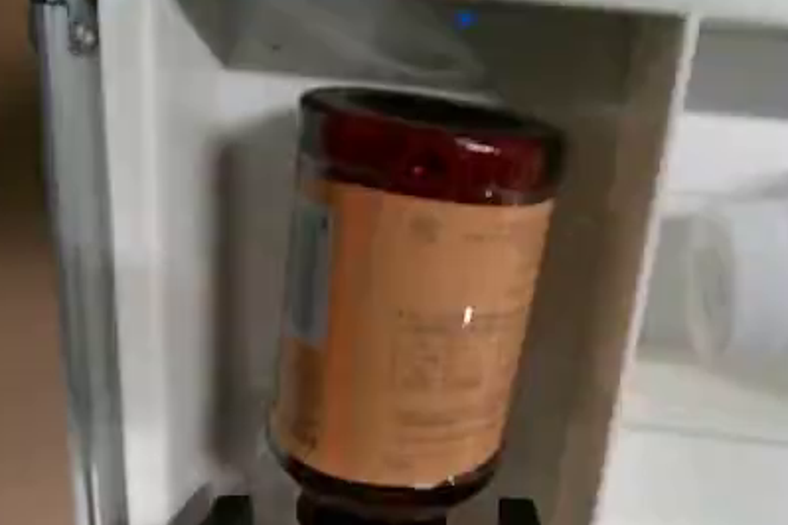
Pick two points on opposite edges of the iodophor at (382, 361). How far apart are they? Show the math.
Actual size ≈ 3.9 cm
Endpoints: (282, 352), (516, 374)
Apparent size = √((516 - 282)² + (374 - 352)²) = 235 px
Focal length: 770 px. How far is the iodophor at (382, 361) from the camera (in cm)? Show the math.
Distance from the camera = focal length · actual size / apparent size = 770 · 3.9 / 235 = 12.8 cm
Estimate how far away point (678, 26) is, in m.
0.110
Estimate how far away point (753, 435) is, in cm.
16.0
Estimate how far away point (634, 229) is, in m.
0.127
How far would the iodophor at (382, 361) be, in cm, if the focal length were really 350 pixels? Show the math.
Distance from the camera = focal length · actual size / apparent size = 350 · 3.9 / 235 = 5.8 cm
